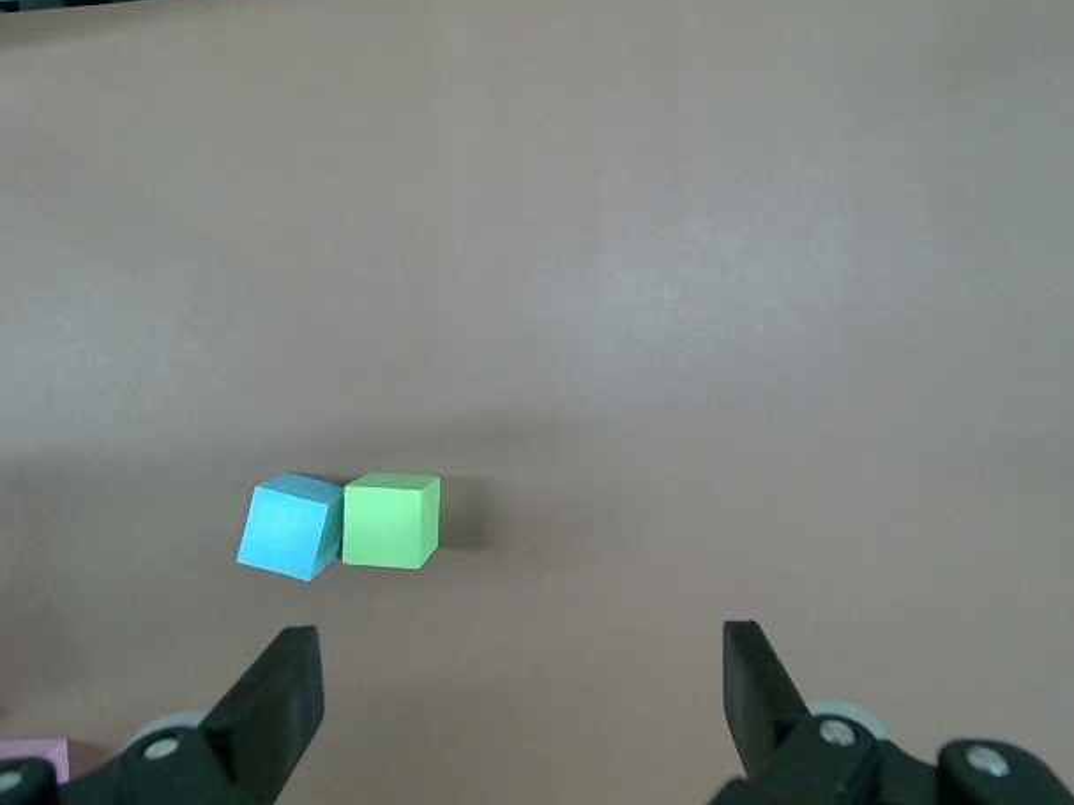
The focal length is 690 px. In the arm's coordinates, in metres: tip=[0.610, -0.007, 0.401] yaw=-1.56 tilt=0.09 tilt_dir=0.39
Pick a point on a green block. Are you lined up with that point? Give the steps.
Green block: pixel (391, 505)
Where the gripper would land: (568, 440)
Gap right in the image ≈ -0.131 m
Gap up in the image ≈ -0.042 m
Image right, in the arm's axes = (cos(yaw), sin(yaw)) = (cos(-1.56), sin(-1.56)) = (0.011, -1.000)
Image up, in the arm's axes = (-sin(yaw), cos(yaw)) = (1.000, 0.011)
Move = gap right × image right + gap up × image up = -0.131 × (0.011, -1.000) + (-0.042) × (1.000, 0.011) = (-0.043, 0.131) m
Target = tip + move = (0.610, -0.007) + (-0.043, 0.131) = (0.567, 0.124) m
Length of the move = √((-0.043)² + 0.131²) = 0.138 m
Lined up (within 0.02 m)? 0.138 ≥ 0.02, so no
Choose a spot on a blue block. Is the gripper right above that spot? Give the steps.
Blue block: pixel (292, 532)
Where the gripper would land: (568, 440)
Gap right in the image ≈ -0.208 m
Gap up in the image ≈ -0.062 m
Image right, in the arm's axes = (cos(yaw), sin(yaw)) = (cos(-1.56), sin(-1.56)) = (0.011, -1.000)
Image up, in the arm's axes = (-sin(yaw), cos(yaw)) = (1.000, 0.011)
Move = gap right × image right + gap up × image up = -0.208 × (0.011, -1.000) + (-0.062) × (1.000, 0.011) = (-0.064, 0.207) m
Target = tip + move = (0.610, -0.007) + (-0.064, 0.207) = (0.546, 0.200) m
Length of the move = √((-0.064)² + 0.207²) = 0.217 m
Lined up (within 0.02 m)? 0.217 ≥ 0.02, so no
